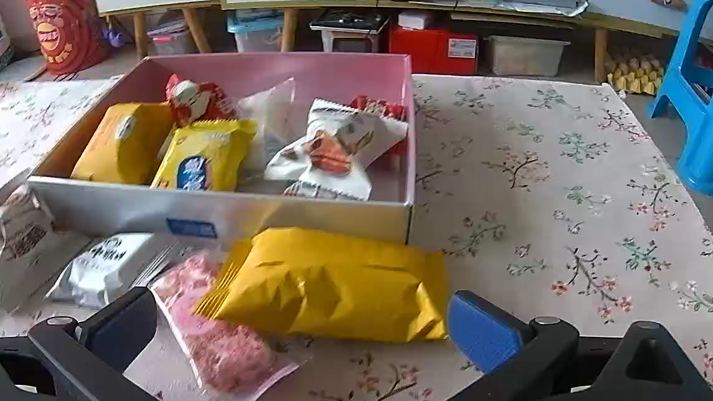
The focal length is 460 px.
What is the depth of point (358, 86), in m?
0.40
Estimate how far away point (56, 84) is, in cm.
51.9
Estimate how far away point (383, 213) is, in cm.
23.7
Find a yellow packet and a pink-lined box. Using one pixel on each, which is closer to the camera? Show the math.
Yellow packet: pixel (335, 285), depth ≈ 20.3 cm
Pink-lined box: pixel (407, 142), depth ≈ 29.8 cm
Comparison: 20.3 < 29.8
Closer: yellow packet
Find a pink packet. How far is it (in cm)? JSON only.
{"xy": [220, 341], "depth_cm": 20.0}
